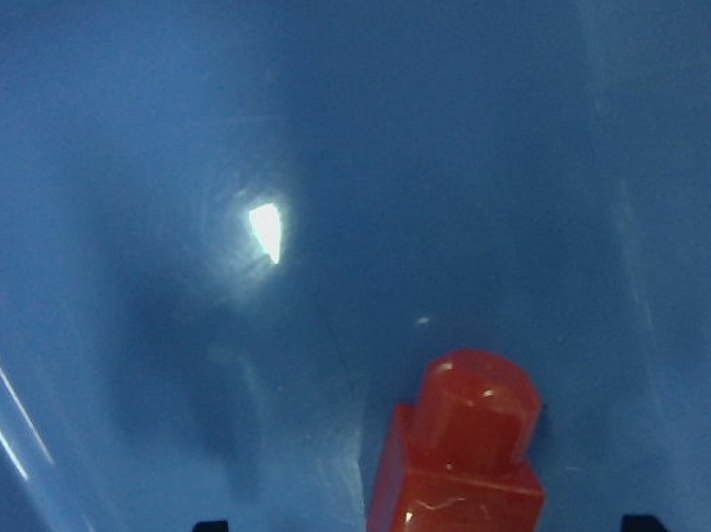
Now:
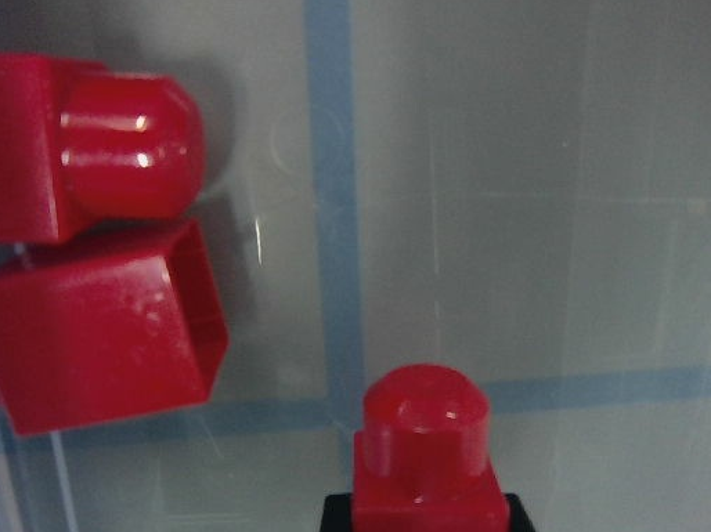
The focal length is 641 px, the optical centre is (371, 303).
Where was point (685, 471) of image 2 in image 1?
out of view
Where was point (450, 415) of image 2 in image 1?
moved
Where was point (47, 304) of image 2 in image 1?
out of view
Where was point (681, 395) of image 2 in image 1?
out of view
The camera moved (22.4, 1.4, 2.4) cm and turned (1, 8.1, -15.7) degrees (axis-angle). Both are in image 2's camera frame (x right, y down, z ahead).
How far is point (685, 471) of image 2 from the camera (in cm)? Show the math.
Same point in image 1: out of view, so can't triangulate
Depth by eye: about 18.5 cm
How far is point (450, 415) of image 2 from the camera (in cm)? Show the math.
Same point in image 1: it moved, so can't triangulate
Depth by eye: about 12.9 cm
